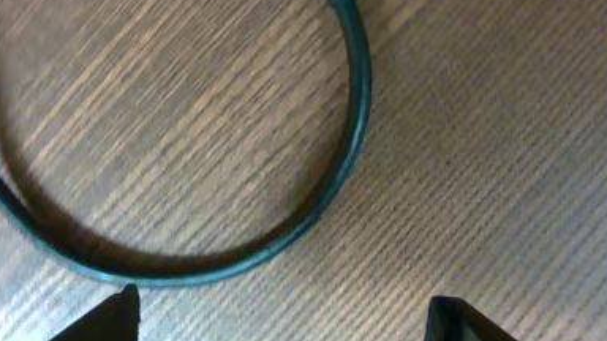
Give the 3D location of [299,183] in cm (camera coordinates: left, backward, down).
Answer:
(0.1, -13.4, 0.3)

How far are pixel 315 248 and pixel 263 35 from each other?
2.26 inches

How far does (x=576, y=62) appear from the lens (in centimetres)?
12.5

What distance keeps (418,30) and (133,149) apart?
8.2 centimetres

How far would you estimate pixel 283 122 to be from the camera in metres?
0.134

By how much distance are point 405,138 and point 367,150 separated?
0.033 ft

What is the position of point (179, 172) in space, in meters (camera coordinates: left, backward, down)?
(0.033, -0.137, 0.000)

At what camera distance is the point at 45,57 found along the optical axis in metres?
0.141

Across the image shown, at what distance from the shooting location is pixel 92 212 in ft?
0.461

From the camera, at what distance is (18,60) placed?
14.2 centimetres

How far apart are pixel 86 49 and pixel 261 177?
0.201ft

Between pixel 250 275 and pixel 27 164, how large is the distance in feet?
0.231

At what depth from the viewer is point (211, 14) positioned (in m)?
0.135

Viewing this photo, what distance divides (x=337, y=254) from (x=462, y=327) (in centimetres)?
5.1

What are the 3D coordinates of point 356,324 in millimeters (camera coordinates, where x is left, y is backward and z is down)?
(-13, -133, 39)

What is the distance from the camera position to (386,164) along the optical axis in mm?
131

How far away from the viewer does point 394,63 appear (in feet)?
0.425

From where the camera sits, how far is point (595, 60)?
0.124m
